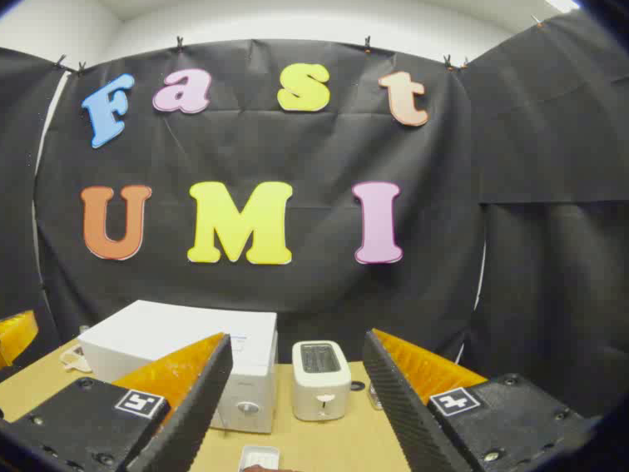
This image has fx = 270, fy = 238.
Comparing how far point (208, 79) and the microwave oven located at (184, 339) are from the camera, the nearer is the microwave oven located at (184, 339).
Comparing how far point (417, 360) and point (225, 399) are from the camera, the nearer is point (417, 360).
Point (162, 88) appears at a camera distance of 75.2 cm.
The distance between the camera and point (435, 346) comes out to 87.9 cm.
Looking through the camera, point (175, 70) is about 75.3 cm away.
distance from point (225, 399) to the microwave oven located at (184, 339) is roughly 16.9 cm
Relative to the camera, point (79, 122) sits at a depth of 69.0 cm.
